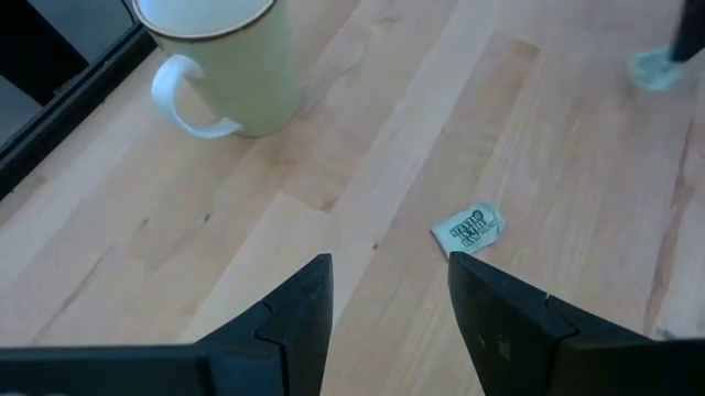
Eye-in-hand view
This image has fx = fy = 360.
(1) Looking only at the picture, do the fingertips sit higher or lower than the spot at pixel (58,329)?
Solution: In the picture, the fingertips appear higher than the spot at pixel (58,329).
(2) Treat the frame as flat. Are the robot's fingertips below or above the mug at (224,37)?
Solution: The robot's fingertips appear below the mug at (224,37) in the frame.
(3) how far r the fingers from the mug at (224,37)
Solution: Estimated at 18.3 cm.
